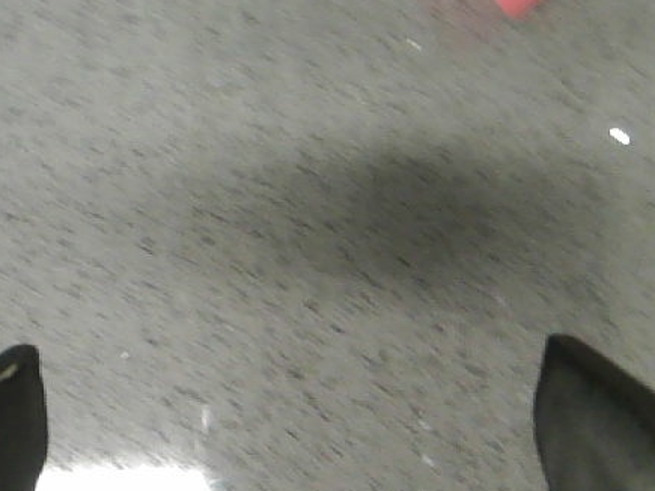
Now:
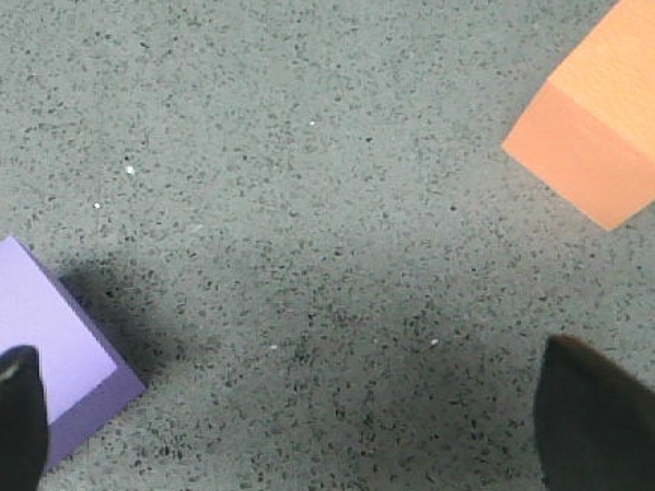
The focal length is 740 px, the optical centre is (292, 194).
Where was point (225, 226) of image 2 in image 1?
out of view
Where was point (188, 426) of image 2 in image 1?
out of view
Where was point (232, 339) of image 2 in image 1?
out of view
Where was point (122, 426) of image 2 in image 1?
out of view
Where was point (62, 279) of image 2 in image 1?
out of view
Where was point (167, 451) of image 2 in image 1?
out of view
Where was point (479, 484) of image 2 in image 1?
out of view
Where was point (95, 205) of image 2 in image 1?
out of view
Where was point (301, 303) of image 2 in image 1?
out of view
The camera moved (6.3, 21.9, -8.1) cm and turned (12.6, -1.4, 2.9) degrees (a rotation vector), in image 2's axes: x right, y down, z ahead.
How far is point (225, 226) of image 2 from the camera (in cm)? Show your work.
Match in image 1: out of view, so can't triangulate
Depth by eye ≈ 31.9 cm
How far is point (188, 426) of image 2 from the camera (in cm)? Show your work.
Match in image 1: out of view, so can't triangulate
Depth by eye ≈ 29.0 cm
